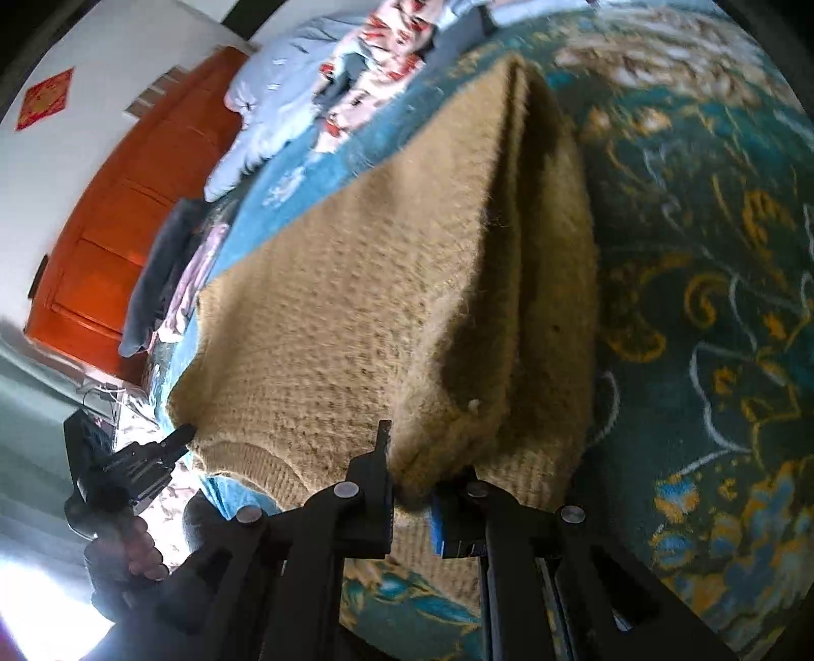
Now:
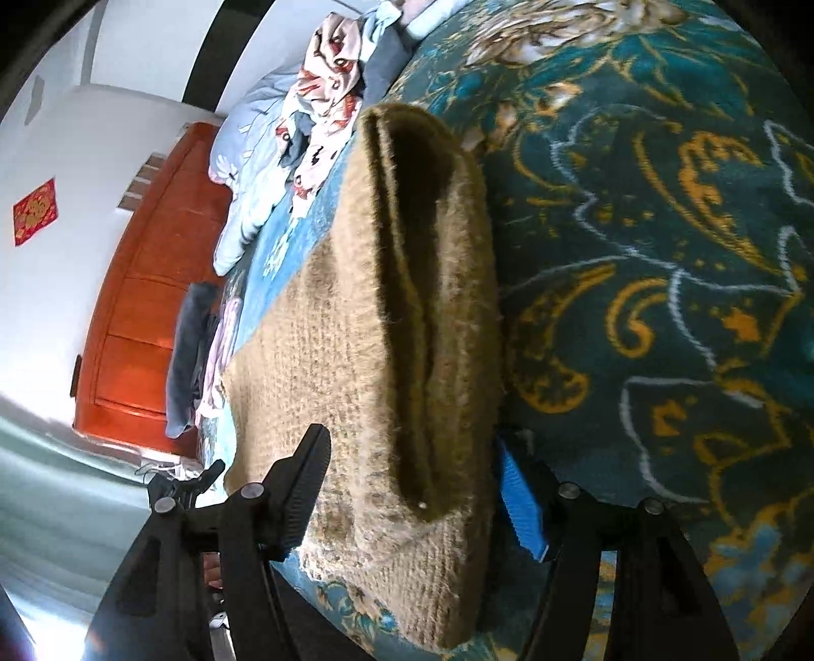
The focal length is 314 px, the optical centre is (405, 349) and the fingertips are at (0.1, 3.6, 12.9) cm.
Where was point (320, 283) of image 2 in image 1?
[376, 201]
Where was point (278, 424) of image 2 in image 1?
[273, 345]
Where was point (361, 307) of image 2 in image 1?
[454, 217]
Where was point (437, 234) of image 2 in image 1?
[543, 181]
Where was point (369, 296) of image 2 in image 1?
[471, 205]
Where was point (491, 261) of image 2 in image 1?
[591, 220]
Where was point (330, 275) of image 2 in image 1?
[391, 196]
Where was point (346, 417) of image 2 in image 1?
[401, 334]
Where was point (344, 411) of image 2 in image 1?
[399, 328]
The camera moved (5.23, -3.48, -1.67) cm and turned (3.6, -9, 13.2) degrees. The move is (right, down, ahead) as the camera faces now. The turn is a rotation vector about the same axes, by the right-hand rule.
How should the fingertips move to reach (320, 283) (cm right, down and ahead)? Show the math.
Same point in image 1: (376, 201)
Lens distortion: small
With the camera's turn undone = (376, 201) rotated by (-3.6, 9, -13.2) degrees = (395, 230)
Shift in x = 395 - 320 = 75 px
Pixels from centre = 395 - 405 = -10 px
Depth = (focal length * move right - pixels from centre * move ahead) / shift = (314 * 5.23 - (-10) * (-1.67)) / 75 = (1642.22 - 16.7) / 75 = 1625.52 / 75 = 21.7 cm
Right of the camera: about -6.2 cm
Down from the camera: about -4.7 cm
Offset = (right, down, depth) - fingertips = (-6.2, -4.7, 21.7) - (0.1, 3.6, 12.9) = (-6.3, -8.3, 8.8) cm
Between the fingers? no
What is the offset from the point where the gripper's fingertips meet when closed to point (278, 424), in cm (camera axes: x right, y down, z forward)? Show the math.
Same point in image 1: (273, 345)
Lens distortion: too large to triangulate
Depth: about 23.8 cm
Right of the camera: about -10.5 cm
Down from the camera: about 6.2 cm
Offset = (right, down, depth) - fingertips = (-10.5, 6.2, 23.8) - (0.1, 3.6, 12.9) = (-10.6, 2.6, 10.9) cm
Between the fingers? no
